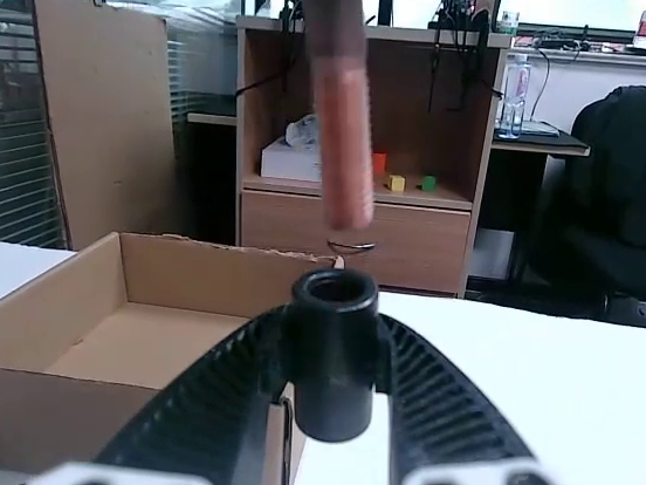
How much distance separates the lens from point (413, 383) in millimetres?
100

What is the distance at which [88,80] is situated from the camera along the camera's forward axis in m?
1.216

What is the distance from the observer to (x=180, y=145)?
1.662 m

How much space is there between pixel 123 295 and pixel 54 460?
0.155 meters

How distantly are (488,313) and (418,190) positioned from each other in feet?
2.703

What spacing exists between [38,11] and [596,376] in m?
1.158

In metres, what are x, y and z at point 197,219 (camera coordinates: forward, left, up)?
(1.812, 0.425, 0.077)

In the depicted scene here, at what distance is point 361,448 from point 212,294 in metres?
0.155

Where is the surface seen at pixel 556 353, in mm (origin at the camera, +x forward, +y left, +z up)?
(346, -156, -74)

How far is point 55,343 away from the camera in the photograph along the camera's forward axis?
0.297 metres

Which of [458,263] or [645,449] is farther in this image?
[458,263]

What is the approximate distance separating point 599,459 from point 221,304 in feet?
0.790

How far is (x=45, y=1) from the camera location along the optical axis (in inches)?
42.18

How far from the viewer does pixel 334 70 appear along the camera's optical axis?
9.1 cm

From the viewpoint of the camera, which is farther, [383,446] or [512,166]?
[512,166]

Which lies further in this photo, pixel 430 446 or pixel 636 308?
pixel 636 308

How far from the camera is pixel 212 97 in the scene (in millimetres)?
1941

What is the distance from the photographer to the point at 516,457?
8.0cm

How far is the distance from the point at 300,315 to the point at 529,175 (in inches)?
71.14

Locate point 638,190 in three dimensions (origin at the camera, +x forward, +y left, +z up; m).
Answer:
(1.591, -0.976, 0.161)

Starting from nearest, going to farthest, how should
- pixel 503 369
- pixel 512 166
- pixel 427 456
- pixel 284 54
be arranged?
pixel 427 456 < pixel 503 369 < pixel 284 54 < pixel 512 166

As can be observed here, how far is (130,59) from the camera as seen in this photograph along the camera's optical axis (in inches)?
53.73

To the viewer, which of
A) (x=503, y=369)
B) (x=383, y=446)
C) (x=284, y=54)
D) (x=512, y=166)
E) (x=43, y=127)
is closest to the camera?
(x=383, y=446)
